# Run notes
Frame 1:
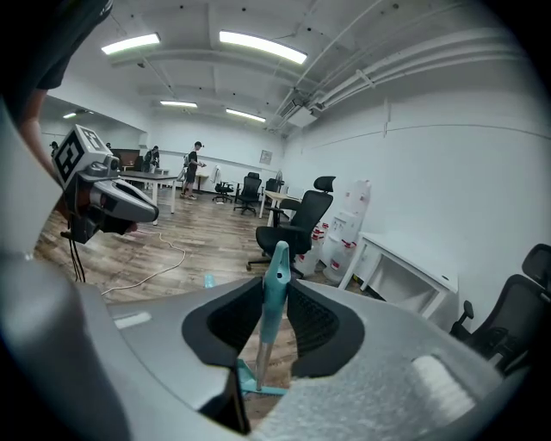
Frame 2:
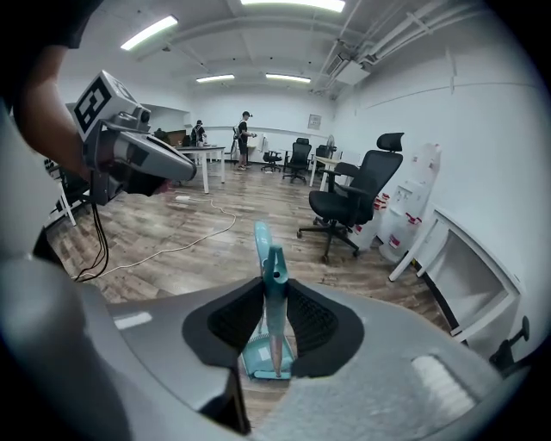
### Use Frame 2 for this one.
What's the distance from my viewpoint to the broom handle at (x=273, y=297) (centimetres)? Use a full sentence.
The distance from the camera to the broom handle at (x=273, y=297) comes out to 10 cm.

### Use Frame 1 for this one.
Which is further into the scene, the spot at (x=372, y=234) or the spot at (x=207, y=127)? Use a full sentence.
Seen from the camera, of the spot at (x=372, y=234) and the spot at (x=207, y=127) the further one is the spot at (x=207, y=127).

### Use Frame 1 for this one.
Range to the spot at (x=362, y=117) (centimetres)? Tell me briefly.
The spot at (x=362, y=117) is at a depth of 160 cm.

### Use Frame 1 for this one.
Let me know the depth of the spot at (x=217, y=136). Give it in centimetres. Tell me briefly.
The depth of the spot at (x=217, y=136) is 413 cm.

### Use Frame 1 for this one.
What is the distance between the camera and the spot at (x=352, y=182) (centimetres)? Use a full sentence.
Judging by eye, the spot at (x=352, y=182) is 159 cm from the camera.

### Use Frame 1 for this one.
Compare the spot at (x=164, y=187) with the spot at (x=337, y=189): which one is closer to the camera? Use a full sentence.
Of the spot at (x=164, y=187) and the spot at (x=337, y=189), the one in front from the camera's view is the spot at (x=337, y=189).

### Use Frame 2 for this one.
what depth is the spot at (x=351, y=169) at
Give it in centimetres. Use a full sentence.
The range from the camera to the spot at (x=351, y=169) is 166 cm.

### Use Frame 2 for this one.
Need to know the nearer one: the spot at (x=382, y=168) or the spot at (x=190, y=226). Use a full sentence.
Comparing how far the spot at (x=382, y=168) and the spot at (x=190, y=226) are from the camera, the nearer is the spot at (x=382, y=168).

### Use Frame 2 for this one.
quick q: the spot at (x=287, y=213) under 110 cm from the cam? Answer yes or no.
no

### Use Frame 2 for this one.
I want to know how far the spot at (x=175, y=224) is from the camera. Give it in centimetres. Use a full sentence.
The estimated depth of the spot at (x=175, y=224) from the camera is 126 cm.

